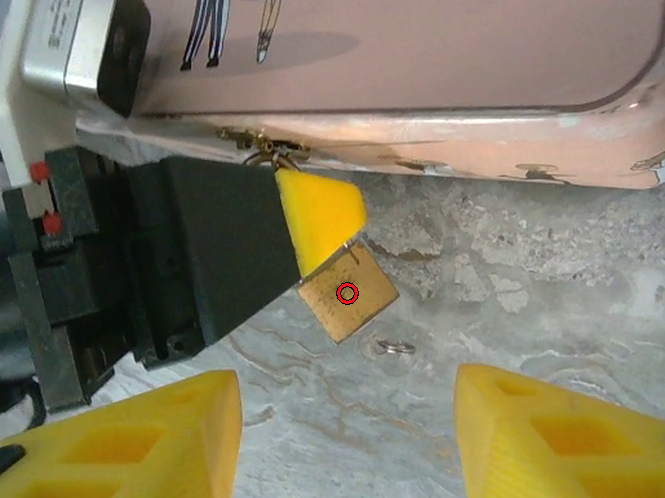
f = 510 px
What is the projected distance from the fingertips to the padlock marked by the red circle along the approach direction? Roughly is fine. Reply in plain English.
In the gripper's forward direction, the gap from the tips to the padlock marked by the red circle measures 3 inches.

